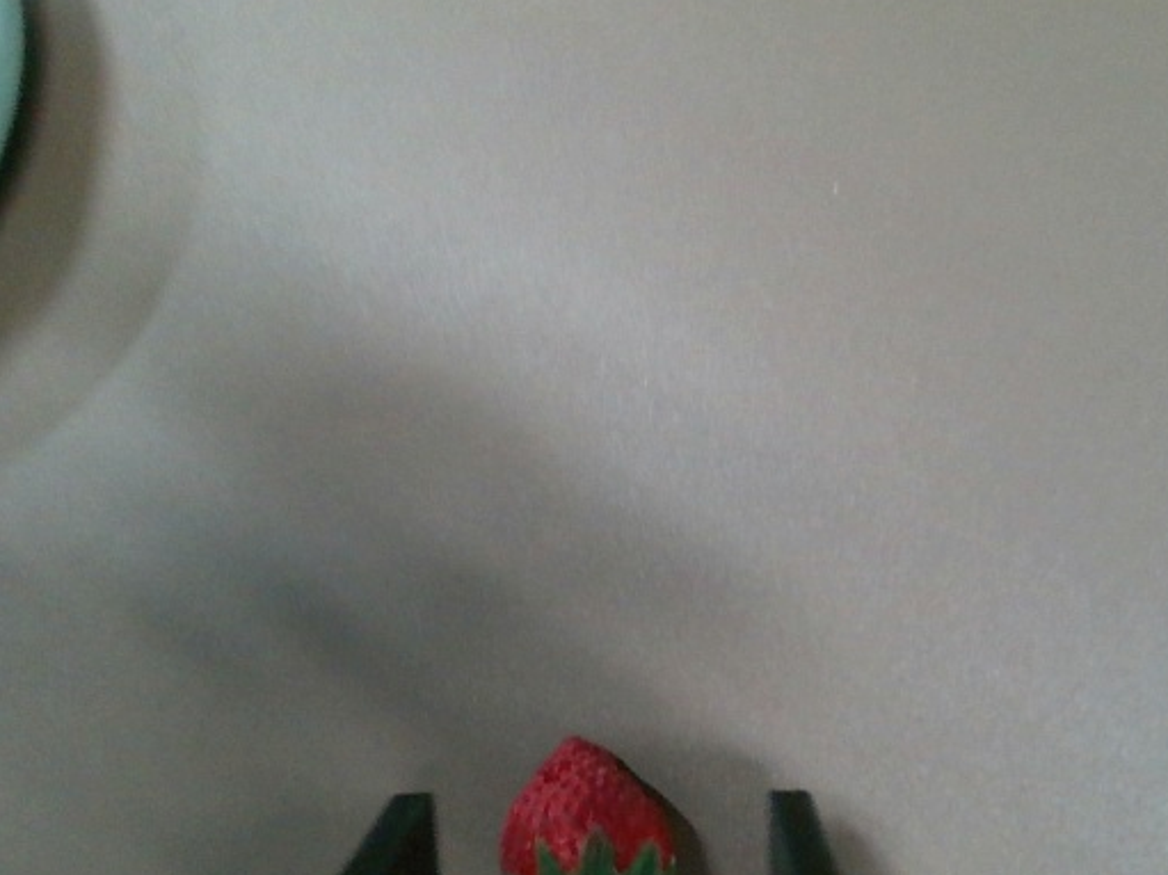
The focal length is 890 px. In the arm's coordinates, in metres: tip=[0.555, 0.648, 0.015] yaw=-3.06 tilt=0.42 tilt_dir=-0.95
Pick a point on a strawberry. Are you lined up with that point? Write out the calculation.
Strawberry: pixel (588, 873)
Spot straight below the gripper: (601, 830)
Offset right in the image ≈ -0.002 m
Offset up in the image ≈ -0.007 m
Image right, in the arm's axes = (cos(yaw), sin(yaw)) = (cos(-3.06), sin(-3.06)) = (-0.997, -0.082)
Image up, in the arm's axes = (-sin(yaw), cos(yaw)) = (0.082, -0.997)
Move = offset right · image right + offset up · image up = -0.002 · (-0.997, -0.082) + (-0.007) · (0.082, -0.997) = (0.001, 0.007) m
New position = tip + move = (0.555, 0.648) + (0.001, 0.007) = (0.556, 0.655) m
Distance to move = √(0.001² + 0.007²) = 0.007 m
Lined up (within 0.02 m)? 0.007 < 0.02, so yes
